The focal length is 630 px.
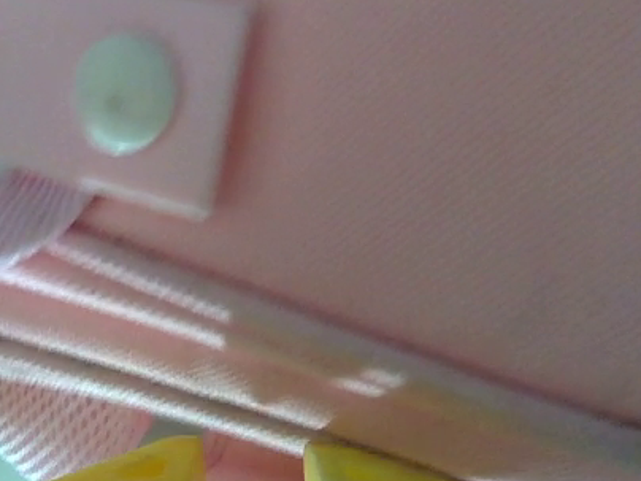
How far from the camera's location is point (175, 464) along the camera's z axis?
0.079 metres

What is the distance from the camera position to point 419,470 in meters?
0.082

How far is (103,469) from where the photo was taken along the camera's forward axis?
76 mm

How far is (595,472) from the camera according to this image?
3.01 inches

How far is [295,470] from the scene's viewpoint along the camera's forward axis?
9.8 centimetres

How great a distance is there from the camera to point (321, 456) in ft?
0.275

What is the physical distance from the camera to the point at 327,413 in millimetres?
86
